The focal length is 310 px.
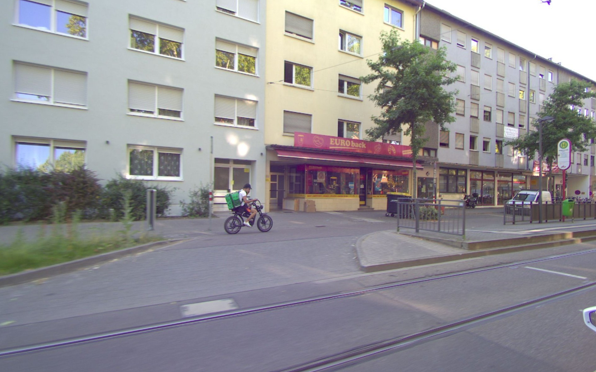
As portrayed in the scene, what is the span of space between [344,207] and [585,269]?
14359 mm

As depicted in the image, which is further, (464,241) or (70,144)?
(70,144)

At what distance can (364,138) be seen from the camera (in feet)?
65.1

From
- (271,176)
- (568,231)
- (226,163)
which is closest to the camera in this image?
(568,231)

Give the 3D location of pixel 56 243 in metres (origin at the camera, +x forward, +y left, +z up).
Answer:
(6.07, 4.74, -1.09)

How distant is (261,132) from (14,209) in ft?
35.4

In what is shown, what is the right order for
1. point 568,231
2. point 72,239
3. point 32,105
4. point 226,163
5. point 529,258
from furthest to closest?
point 226,163 → point 32,105 → point 568,231 → point 529,258 → point 72,239

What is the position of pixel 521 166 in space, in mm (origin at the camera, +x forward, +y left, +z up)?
(28555, -20851, 1708)

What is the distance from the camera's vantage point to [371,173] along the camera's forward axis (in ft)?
70.1

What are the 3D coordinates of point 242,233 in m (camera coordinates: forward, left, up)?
(8.97, 1.63, -1.35)

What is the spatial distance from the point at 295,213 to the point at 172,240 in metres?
8.75

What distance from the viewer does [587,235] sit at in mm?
10389

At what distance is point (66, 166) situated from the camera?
13340 mm

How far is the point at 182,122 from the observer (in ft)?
49.3

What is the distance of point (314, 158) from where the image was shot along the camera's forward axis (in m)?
17.3

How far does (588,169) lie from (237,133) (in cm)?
4632

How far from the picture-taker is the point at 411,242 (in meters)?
7.45

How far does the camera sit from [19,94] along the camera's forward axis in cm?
1224

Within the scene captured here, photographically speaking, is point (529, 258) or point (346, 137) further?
point (346, 137)

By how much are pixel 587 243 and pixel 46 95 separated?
65.5ft

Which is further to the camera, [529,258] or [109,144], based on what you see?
[109,144]

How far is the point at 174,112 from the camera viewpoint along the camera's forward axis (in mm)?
15370

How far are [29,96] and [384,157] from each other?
60.4 ft
